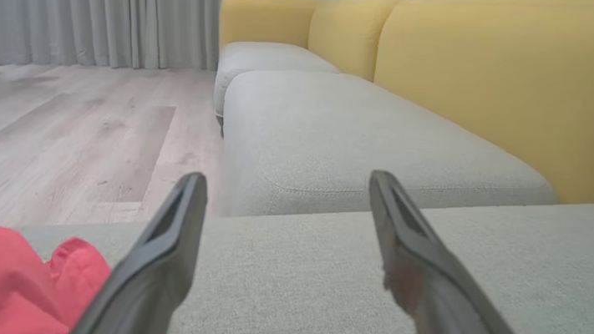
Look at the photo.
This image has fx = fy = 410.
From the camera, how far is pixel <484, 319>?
6.7 centimeters

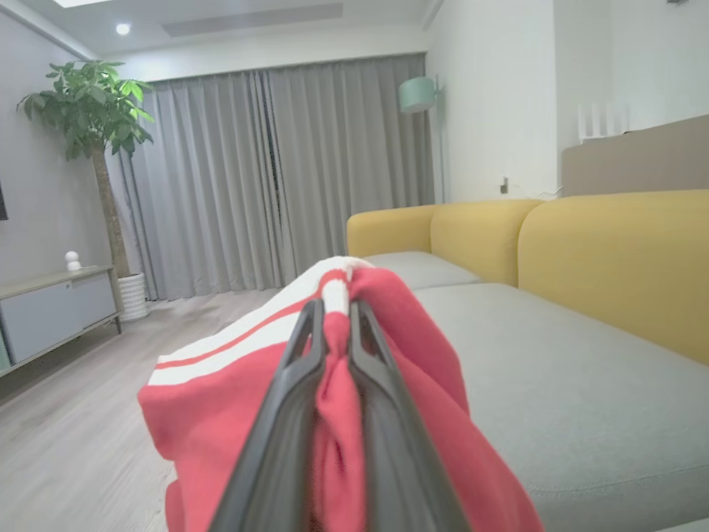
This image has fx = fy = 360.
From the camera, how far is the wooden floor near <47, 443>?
118.9 centimeters

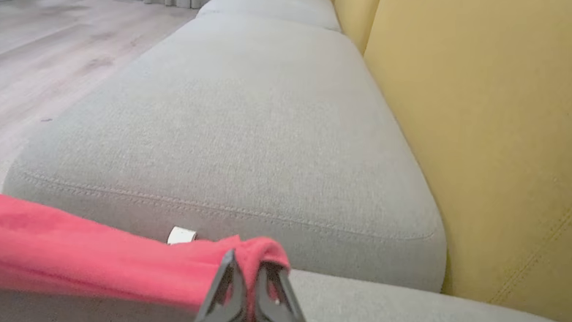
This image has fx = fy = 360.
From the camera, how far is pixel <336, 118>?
60.3 centimeters

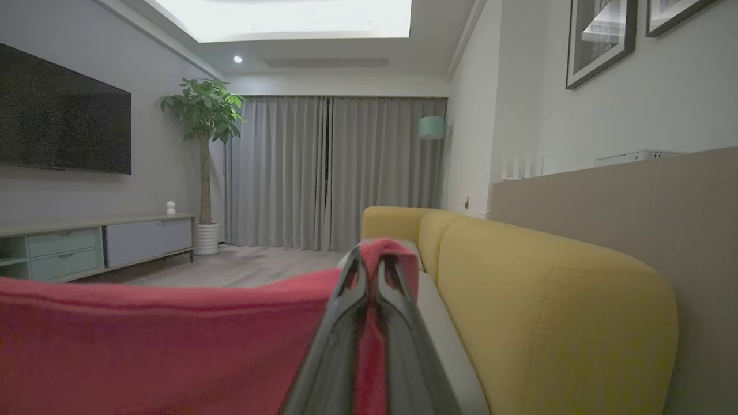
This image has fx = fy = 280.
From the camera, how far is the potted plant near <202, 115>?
299.9 centimeters

